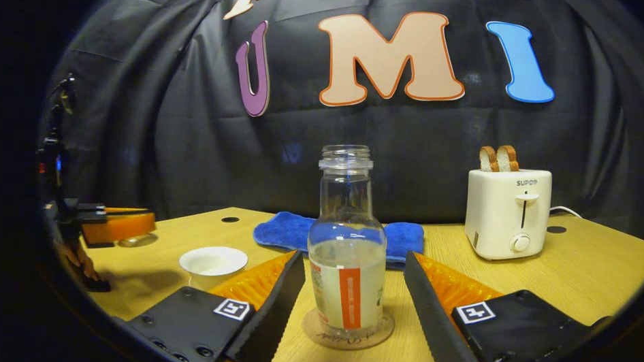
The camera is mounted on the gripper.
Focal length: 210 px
the white toaster at (508, 213) range from camera: 212 millimeters
camera-to-spot at (348, 25) distance: 400 millimeters
camera-to-spot at (289, 51) distance: 483 millimeters
the spot at (222, 71) behind the spot at (486, 275) (depth): 329 millimeters
the spot at (345, 40) depth: 419 millimeters
greater camera distance (the spot at (436, 57), the spot at (323, 47)): the spot at (323, 47)
distance between the white toaster at (508, 213) and the spot at (486, 275): 120 millimeters
